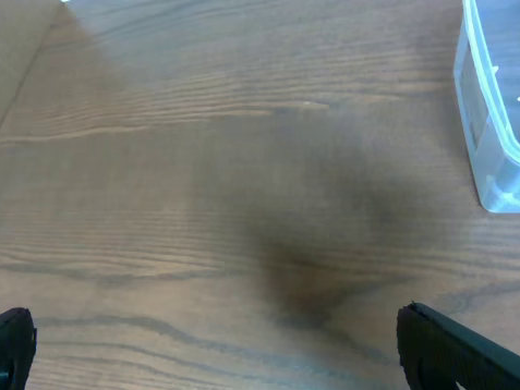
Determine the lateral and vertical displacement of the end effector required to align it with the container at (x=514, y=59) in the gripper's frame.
right: 27.5 cm; up: 4.3 cm
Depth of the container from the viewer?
around 33.6 cm
